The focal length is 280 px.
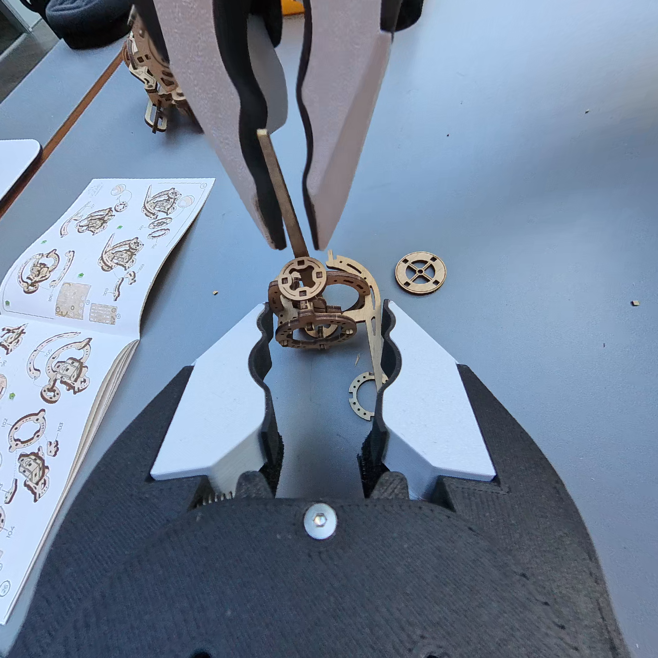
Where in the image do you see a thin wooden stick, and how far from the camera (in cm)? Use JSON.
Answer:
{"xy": [281, 189], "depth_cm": 10.2}

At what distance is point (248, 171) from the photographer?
0.313 feet

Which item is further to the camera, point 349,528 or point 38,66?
point 38,66

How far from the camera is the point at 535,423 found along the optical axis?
0.429 feet

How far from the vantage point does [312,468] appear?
0.140m

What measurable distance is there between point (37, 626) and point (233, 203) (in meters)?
0.239

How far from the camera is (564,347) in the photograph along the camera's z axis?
0.463 feet

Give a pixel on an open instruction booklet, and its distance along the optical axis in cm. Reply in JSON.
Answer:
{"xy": [89, 284], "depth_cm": 20.5}

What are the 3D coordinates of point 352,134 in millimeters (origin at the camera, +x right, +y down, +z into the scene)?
(7, -61, 87)

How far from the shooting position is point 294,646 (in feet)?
0.124

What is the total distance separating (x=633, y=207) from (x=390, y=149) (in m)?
0.158

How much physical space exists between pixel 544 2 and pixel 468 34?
0.073 metres

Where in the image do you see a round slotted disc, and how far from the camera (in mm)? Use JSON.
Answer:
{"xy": [302, 277], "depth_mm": 128}

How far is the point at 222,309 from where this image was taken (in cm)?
18.8

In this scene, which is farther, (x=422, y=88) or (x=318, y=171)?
(x=422, y=88)

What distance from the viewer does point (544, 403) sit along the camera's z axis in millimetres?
133

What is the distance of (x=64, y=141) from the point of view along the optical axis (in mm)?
314

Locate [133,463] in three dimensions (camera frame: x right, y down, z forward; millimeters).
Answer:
(-45, 31, 64)

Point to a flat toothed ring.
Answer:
(361, 395)

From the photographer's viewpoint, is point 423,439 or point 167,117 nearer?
point 423,439

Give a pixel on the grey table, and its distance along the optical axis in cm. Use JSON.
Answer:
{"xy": [516, 213], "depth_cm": 17.6}

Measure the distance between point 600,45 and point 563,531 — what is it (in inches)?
13.96

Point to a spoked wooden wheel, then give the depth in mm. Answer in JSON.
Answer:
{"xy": [420, 273], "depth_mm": 171}
